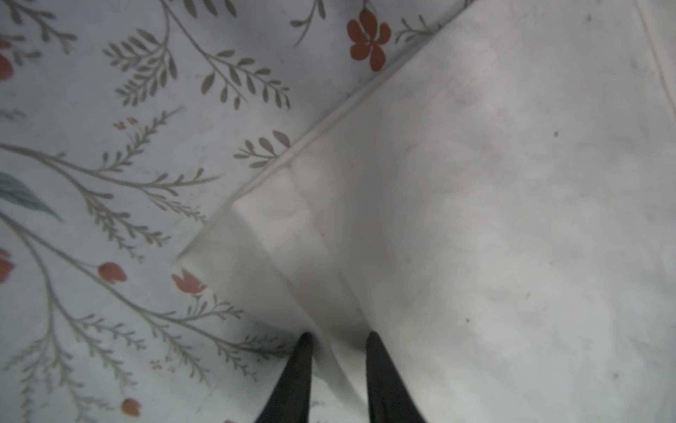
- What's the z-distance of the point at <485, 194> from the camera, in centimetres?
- ~10.2 centimetres
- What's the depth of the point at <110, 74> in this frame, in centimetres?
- ~7.5 centimetres
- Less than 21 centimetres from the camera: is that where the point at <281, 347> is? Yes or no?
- Yes
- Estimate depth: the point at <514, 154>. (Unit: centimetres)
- ~10.3 centimetres
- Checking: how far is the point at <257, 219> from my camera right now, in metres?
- ~0.089 metres
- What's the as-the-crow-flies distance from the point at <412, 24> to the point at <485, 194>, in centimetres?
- ~7.1 centimetres
